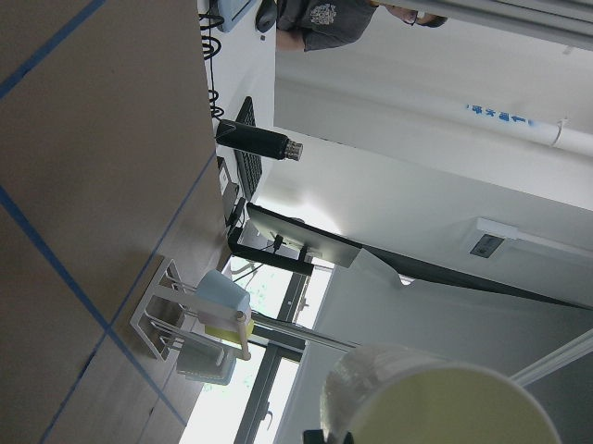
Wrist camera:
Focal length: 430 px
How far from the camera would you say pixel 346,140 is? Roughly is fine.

Roughly 97 inches from the viewpoint.

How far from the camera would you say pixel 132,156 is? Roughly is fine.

Roughly 22 inches from the viewpoint.

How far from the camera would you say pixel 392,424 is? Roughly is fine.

Roughly 9 inches from the viewpoint.

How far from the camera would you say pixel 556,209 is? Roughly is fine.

Roughly 93 inches from the viewpoint.

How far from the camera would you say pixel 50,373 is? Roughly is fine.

Roughly 21 inches from the viewpoint.

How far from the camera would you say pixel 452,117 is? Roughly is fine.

Roughly 97 inches from the viewpoint.

